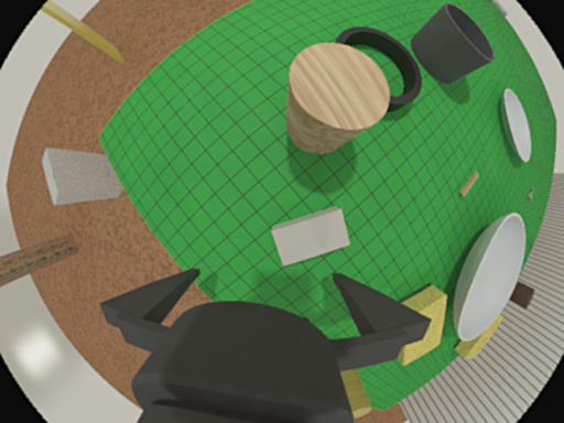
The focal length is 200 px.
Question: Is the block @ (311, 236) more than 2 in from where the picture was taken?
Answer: yes

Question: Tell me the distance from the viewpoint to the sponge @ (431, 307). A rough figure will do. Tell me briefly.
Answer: The distance from the camera to the sponge @ (431, 307) is 14 cm.

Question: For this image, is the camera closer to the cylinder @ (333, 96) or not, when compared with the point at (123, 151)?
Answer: yes

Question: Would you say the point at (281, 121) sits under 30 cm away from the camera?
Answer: yes

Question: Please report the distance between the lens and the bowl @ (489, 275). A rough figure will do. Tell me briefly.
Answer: From the viewpoint of this photo, the bowl @ (489, 275) is 17 cm away.

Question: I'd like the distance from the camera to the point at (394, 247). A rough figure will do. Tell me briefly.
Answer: From the viewpoint of this photo, the point at (394, 247) is 17 cm away.

